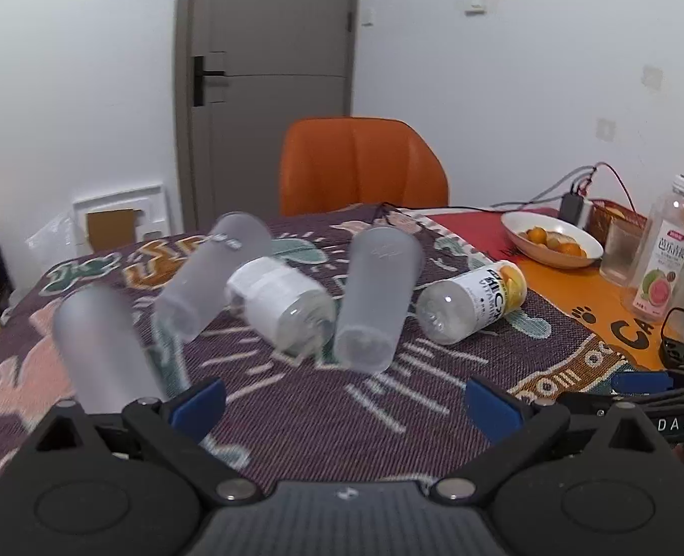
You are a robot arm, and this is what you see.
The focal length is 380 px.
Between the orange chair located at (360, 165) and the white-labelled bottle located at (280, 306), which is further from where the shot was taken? orange chair
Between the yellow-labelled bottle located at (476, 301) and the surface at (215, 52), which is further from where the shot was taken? surface at (215, 52)
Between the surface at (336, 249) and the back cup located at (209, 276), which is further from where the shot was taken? surface at (336, 249)
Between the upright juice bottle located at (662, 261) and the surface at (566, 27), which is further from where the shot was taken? surface at (566, 27)
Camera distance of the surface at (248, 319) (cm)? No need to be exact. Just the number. 34
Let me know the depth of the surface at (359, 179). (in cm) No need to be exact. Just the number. 94
